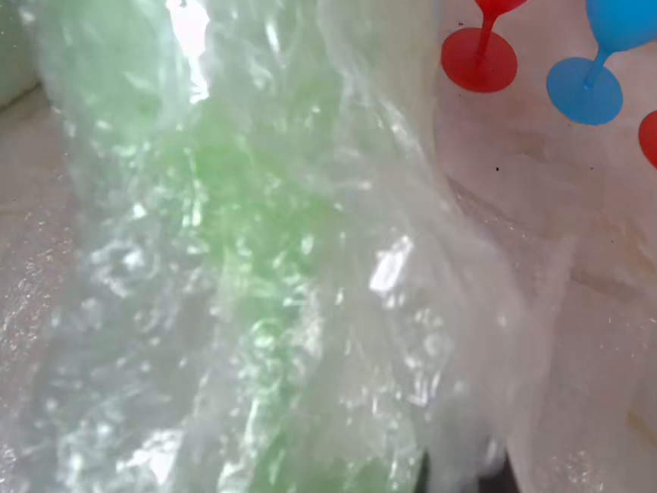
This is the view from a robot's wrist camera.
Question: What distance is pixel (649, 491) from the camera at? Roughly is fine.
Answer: 31 cm

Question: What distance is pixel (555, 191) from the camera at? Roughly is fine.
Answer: 40 cm

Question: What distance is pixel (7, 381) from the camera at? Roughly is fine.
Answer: 38 cm

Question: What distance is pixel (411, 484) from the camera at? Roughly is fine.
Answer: 8 cm

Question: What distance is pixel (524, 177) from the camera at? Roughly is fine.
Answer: 41 cm

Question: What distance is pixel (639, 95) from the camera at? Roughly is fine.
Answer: 43 cm

